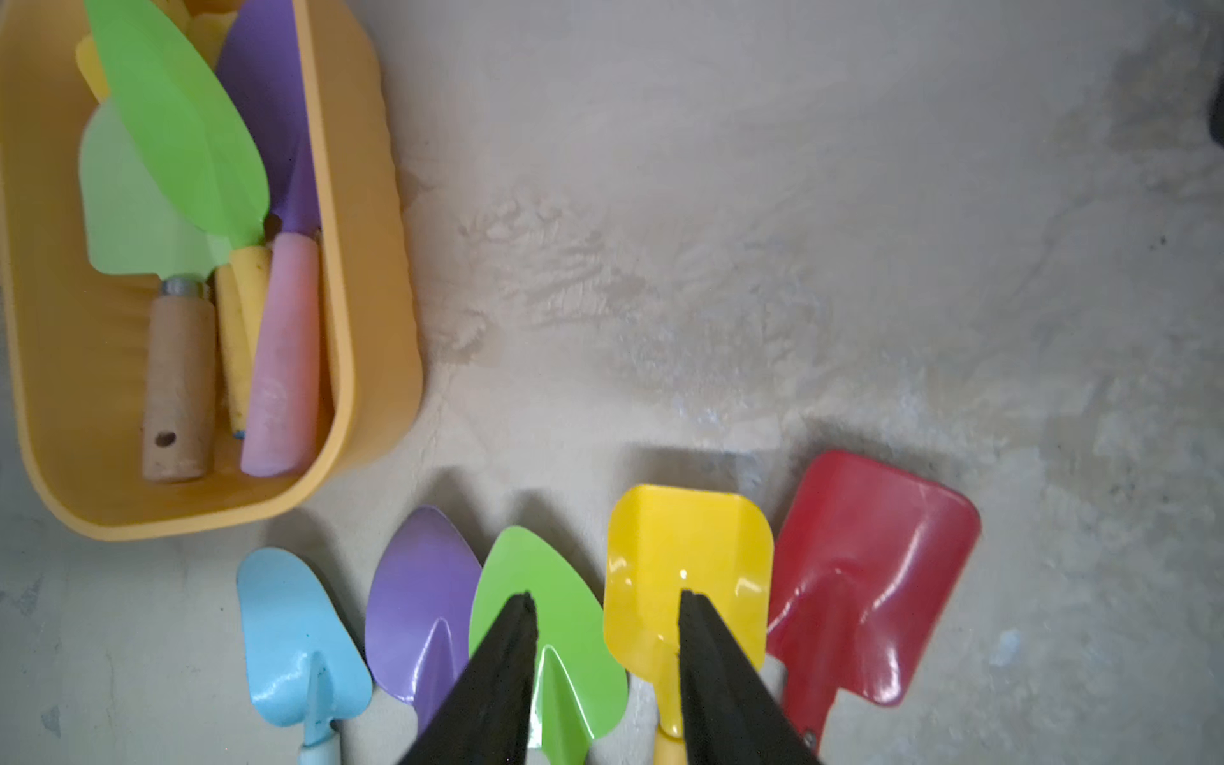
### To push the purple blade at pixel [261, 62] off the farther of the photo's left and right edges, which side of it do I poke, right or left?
left

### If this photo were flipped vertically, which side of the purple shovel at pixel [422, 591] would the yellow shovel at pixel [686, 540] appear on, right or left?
right

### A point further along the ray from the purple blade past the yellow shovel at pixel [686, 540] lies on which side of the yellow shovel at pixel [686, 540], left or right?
right

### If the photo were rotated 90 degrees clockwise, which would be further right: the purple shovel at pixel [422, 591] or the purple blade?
the purple blade

